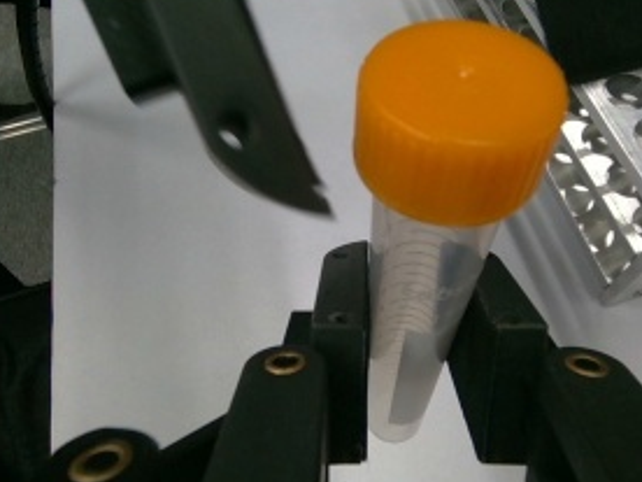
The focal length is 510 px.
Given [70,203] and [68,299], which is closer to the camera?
[68,299]

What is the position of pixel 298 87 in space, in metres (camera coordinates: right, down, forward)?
(-0.013, -0.097, 0.322)

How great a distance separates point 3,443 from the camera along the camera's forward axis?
353 mm

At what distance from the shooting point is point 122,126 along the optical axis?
0.331 m

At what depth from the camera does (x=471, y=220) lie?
50 millimetres

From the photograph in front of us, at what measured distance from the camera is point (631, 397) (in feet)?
0.198

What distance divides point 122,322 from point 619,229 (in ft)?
0.793

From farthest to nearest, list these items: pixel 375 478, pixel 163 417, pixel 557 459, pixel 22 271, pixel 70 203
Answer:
pixel 22 271 > pixel 70 203 > pixel 163 417 > pixel 375 478 > pixel 557 459

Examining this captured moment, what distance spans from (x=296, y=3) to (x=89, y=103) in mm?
156

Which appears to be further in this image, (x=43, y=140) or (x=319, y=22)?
(x=43, y=140)

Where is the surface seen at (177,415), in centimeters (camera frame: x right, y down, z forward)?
(-6.7, 8.3, 24.2)

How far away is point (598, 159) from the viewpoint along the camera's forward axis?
0.217m

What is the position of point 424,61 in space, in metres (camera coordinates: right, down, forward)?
(0.010, -0.017, 0.048)

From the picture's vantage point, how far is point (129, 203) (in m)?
0.303

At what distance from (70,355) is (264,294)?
0.103 metres

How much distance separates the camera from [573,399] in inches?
2.38

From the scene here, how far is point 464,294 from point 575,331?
18.7cm

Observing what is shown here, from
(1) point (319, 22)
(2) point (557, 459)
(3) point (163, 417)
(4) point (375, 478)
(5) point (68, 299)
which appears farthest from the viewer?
(1) point (319, 22)

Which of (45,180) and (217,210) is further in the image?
(45,180)

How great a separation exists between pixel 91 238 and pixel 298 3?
210 millimetres

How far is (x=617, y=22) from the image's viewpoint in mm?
68

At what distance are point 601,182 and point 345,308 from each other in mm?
181

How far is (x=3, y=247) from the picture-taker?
1193 mm
